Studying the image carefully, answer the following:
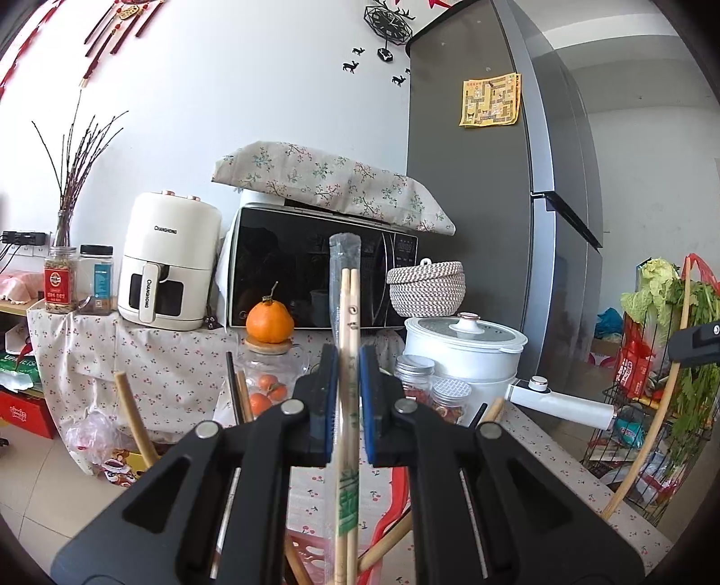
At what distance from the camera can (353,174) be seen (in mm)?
574

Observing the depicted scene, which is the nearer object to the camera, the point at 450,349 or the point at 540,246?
the point at 450,349

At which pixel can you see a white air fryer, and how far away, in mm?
[169, 260], 483 mm

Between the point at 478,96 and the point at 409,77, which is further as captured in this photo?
the point at 409,77

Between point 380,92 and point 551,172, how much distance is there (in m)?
0.803

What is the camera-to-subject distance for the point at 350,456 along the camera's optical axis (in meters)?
0.098

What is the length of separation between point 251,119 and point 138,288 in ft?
2.125

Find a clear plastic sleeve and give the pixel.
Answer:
(349,314)

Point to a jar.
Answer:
[272, 369]

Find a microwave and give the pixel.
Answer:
(315,269)

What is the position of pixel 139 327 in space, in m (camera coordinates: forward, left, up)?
(0.461, 0.444, -0.095)

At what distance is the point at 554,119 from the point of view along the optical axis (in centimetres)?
52.3

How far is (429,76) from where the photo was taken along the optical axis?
888 millimetres

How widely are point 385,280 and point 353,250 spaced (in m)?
0.518

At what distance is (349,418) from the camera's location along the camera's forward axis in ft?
0.342

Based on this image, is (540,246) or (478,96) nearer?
(540,246)

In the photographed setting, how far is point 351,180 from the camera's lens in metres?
0.574

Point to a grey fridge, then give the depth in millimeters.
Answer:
(495,179), 664 millimeters

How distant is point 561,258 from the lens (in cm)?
54.0

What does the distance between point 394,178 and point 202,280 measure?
0.505 meters

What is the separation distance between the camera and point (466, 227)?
0.763 meters

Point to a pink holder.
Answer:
[311, 547]

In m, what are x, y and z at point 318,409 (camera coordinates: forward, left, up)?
(0.076, 0.009, -0.037)
